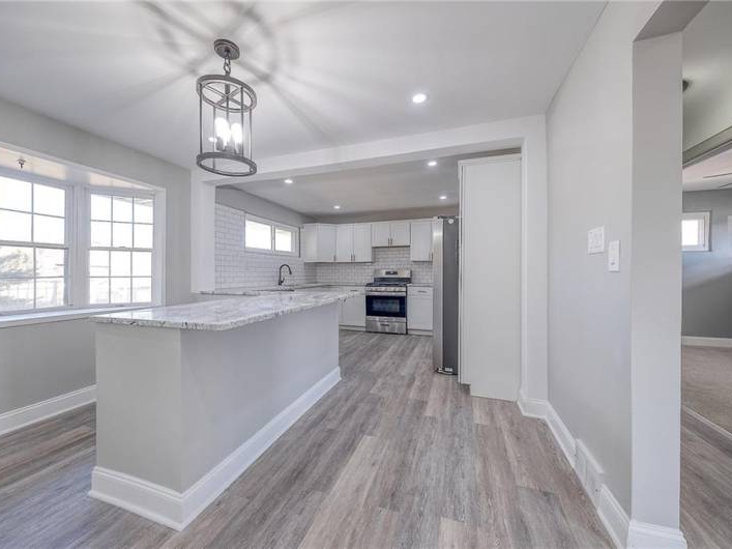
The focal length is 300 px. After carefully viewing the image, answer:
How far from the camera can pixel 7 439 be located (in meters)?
1.96

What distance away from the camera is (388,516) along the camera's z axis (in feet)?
4.62

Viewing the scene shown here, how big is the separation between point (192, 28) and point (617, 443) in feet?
9.36

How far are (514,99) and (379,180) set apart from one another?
6.89ft

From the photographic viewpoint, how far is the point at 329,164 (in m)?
3.07

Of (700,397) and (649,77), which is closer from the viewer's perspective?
(649,77)

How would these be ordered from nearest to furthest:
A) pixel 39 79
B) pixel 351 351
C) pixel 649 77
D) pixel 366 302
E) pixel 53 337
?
pixel 649 77 < pixel 39 79 < pixel 53 337 < pixel 351 351 < pixel 366 302

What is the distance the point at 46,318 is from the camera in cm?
232

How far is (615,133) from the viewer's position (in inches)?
54.0

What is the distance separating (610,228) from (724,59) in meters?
1.42

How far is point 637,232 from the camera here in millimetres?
1227

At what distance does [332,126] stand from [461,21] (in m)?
1.33

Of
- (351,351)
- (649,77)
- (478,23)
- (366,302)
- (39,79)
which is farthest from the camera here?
(366,302)

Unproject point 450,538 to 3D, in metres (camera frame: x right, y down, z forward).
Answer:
(0.36, 1.15, 1.30)

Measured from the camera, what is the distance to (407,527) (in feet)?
4.43

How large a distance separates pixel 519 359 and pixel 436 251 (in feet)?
4.51

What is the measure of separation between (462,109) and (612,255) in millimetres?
1587

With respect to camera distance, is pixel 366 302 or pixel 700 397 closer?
pixel 700 397

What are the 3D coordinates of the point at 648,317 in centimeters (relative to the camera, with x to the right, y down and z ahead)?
(111, 17, 121)

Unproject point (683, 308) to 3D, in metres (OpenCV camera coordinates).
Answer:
(4.97, 0.53, 4.88)

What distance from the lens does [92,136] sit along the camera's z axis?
8.44 ft

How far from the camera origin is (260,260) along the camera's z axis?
4.96 meters

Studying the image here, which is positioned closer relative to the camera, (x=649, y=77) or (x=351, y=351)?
(x=649, y=77)
